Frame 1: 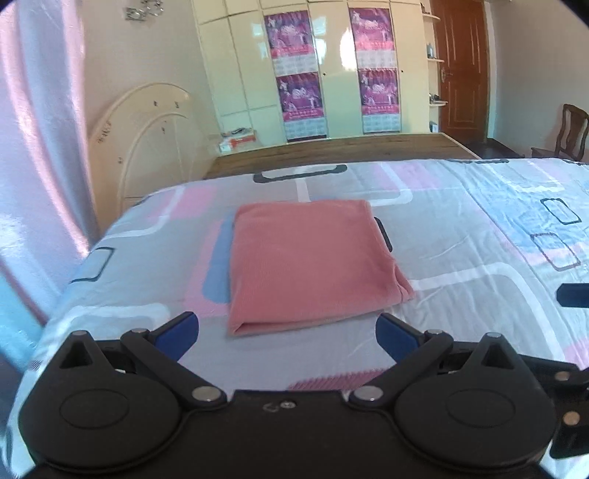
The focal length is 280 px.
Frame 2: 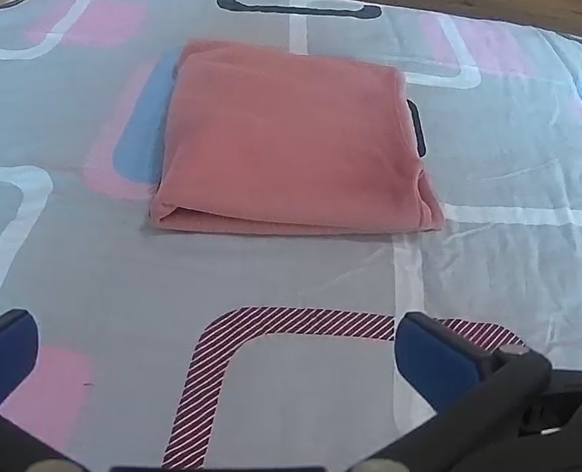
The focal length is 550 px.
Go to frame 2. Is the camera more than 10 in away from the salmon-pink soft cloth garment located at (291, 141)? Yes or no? yes
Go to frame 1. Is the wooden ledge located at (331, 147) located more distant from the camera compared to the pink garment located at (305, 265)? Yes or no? yes
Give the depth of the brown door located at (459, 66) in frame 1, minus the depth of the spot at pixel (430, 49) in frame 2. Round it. 61 in
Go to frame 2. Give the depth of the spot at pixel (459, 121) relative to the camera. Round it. about 25 in
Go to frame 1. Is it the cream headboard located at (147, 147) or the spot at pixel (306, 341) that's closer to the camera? the spot at pixel (306, 341)
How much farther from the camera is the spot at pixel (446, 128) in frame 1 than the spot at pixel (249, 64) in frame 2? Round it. 87 in
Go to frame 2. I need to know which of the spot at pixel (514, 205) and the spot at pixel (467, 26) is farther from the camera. the spot at pixel (467, 26)
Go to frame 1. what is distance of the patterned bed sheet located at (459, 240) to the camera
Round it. about 18 in
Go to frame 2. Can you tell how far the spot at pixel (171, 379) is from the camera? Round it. about 15 in
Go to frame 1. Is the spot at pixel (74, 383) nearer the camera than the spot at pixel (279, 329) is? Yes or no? yes
